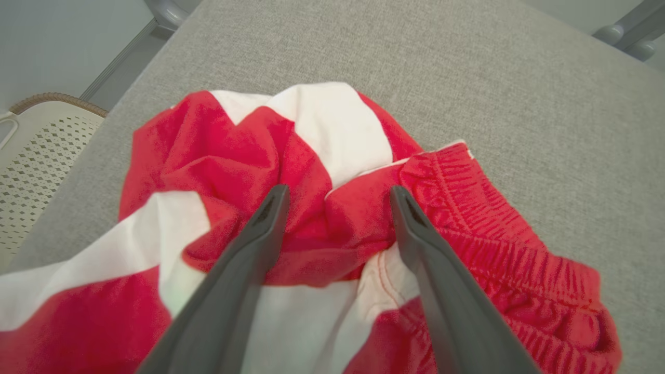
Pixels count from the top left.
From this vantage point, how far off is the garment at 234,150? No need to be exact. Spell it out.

eleven centimetres

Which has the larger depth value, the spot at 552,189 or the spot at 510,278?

the spot at 552,189

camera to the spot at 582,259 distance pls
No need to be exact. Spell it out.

thirteen centimetres

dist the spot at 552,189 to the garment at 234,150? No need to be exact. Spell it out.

seventeen centimetres

